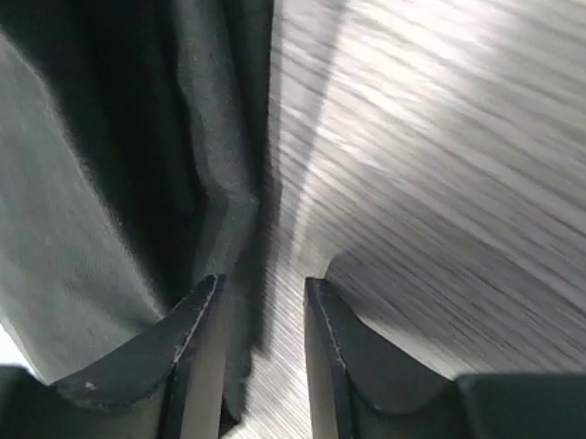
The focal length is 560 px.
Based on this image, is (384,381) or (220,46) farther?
(220,46)

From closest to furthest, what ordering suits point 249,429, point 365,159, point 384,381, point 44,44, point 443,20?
point 384,381 → point 443,20 → point 365,159 → point 44,44 → point 249,429

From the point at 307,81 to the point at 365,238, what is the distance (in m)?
0.039

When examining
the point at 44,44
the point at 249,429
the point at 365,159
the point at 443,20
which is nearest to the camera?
the point at 443,20

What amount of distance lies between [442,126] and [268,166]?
0.178 feet

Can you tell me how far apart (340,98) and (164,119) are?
2.05 inches

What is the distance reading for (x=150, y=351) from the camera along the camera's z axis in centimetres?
9.0

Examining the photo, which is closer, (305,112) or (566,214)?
(566,214)

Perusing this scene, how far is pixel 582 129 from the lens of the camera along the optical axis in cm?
8.9

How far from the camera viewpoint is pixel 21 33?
144 mm

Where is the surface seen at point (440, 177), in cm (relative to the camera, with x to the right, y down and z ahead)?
(2.9, -0.8, 11.1)

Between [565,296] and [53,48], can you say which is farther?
[53,48]

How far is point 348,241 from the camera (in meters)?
0.137

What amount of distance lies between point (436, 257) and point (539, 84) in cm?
4.3

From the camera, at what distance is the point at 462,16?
0.312 feet

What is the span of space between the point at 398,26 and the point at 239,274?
9.6 centimetres

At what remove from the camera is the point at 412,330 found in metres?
0.134

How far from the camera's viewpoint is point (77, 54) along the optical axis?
150 millimetres

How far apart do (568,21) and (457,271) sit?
0.173 ft

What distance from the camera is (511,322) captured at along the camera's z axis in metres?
0.113

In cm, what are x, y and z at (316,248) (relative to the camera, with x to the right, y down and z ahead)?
(0.6, 0.8, 14.7)

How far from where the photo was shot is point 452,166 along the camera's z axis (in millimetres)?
108

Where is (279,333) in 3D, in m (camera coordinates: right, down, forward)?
(-0.004, 0.036, 0.177)
